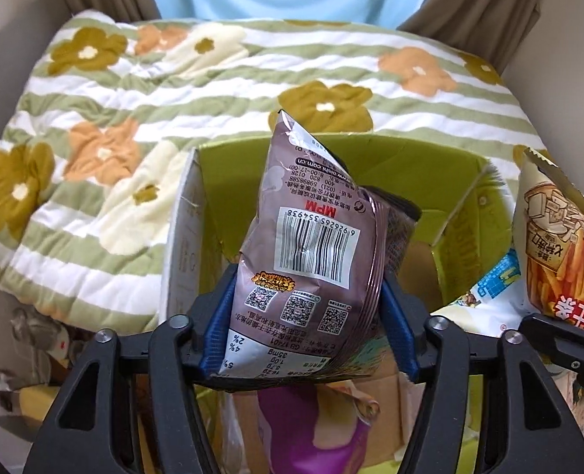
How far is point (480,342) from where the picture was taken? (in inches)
approximately 2.7 inches

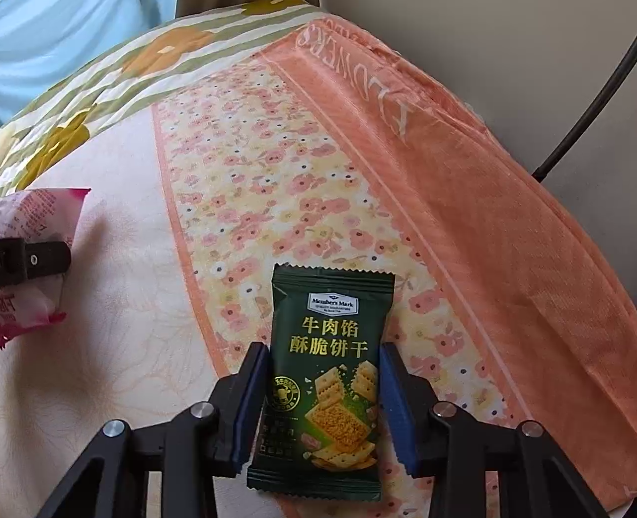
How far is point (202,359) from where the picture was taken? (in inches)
approximately 4.8 inches

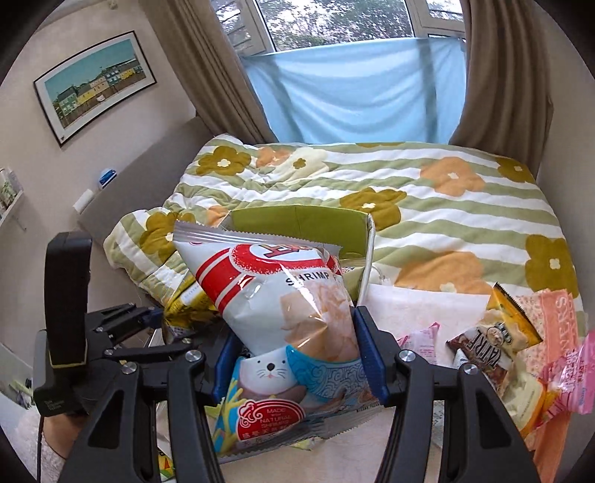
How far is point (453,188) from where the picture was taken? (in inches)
approximately 26.2 inches

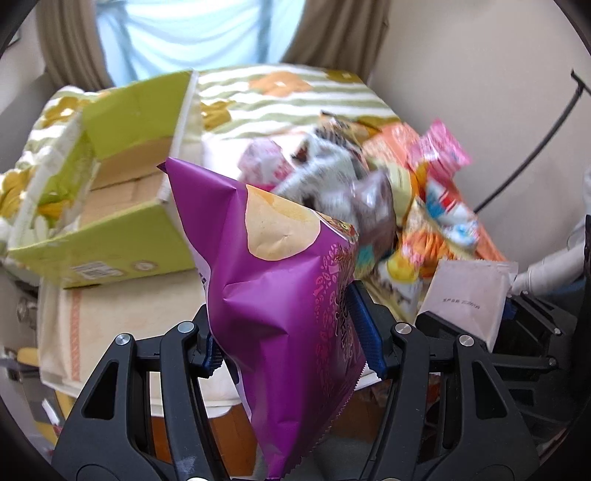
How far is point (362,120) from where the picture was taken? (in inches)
approximately 32.7 inches

